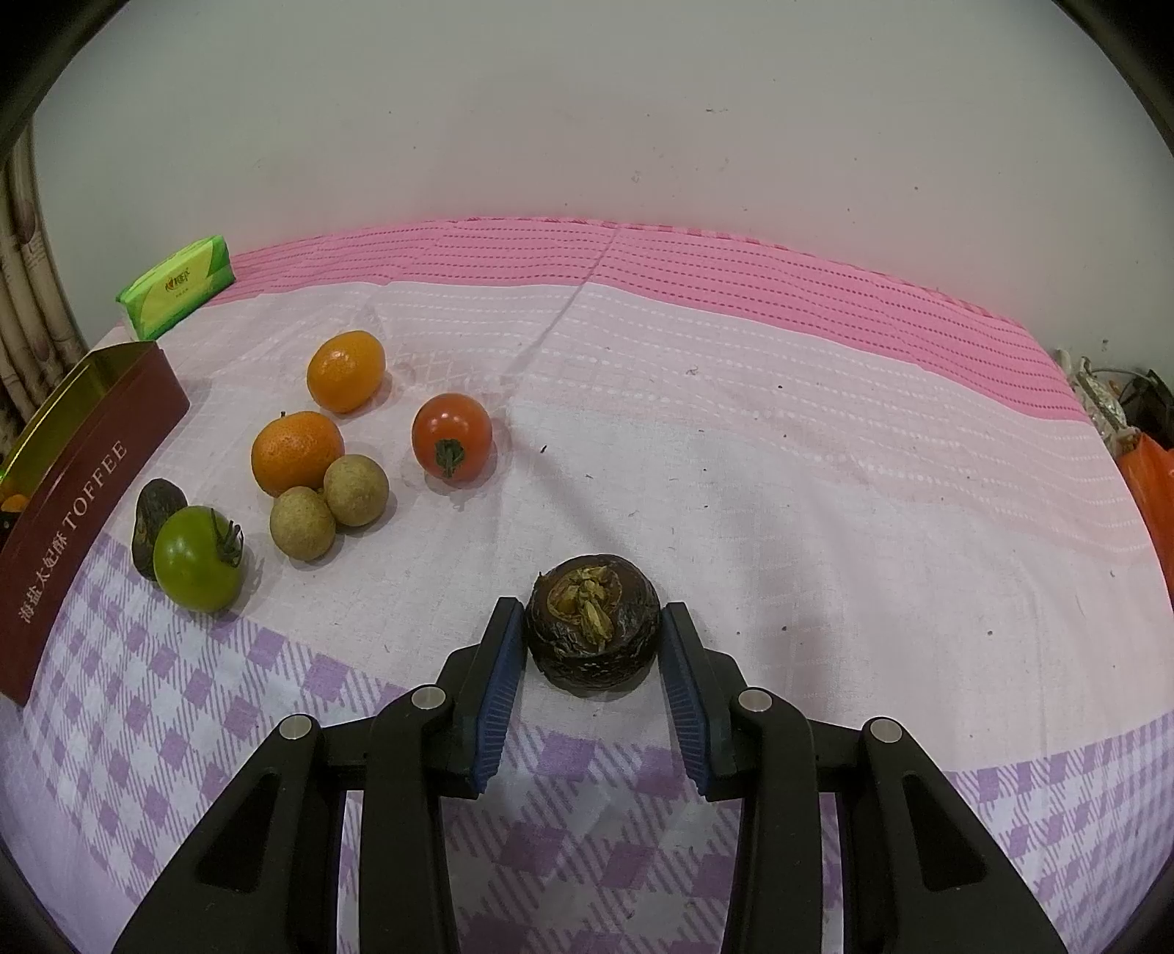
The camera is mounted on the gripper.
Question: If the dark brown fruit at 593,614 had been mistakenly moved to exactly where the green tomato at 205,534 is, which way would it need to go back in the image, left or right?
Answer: Right.

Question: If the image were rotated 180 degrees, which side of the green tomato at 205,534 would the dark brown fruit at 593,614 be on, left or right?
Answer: Left.

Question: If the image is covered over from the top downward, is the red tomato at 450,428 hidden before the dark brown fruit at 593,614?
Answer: Yes.

